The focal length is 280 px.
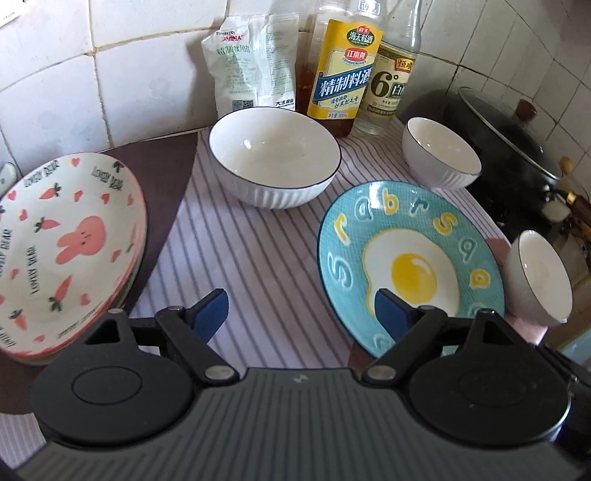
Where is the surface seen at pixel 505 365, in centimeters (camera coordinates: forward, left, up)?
(5.2, -5.7, -3.7)

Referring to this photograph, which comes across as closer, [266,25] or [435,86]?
[266,25]

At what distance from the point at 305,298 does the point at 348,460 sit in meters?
0.178

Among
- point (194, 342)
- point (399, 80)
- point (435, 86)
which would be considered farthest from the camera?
point (435, 86)

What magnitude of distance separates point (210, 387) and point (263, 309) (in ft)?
0.483

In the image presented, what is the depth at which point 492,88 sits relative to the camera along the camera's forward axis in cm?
50.1

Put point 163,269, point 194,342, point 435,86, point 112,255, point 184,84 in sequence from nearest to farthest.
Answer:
point 194,342
point 112,255
point 163,269
point 184,84
point 435,86

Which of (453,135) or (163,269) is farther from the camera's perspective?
(453,135)

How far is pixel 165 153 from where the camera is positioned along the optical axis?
0.913 ft

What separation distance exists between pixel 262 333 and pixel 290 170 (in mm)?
153

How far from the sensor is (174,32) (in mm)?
210

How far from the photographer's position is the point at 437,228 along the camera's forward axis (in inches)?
10.61

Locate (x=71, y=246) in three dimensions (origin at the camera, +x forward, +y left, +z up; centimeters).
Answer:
(17.2, 18.9, -1.3)

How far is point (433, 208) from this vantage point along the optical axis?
27.2cm

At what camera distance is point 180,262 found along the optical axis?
8.25 inches

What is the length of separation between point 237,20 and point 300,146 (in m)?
0.160

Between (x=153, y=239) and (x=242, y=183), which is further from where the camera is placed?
(x=153, y=239)

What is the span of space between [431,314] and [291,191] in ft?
0.449

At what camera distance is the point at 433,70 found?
1.299ft

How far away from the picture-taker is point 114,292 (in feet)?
0.462

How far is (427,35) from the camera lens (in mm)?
326

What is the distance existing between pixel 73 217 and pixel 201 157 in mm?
153

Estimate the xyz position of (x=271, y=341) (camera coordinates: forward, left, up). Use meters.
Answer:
(0.188, 0.019, -0.080)
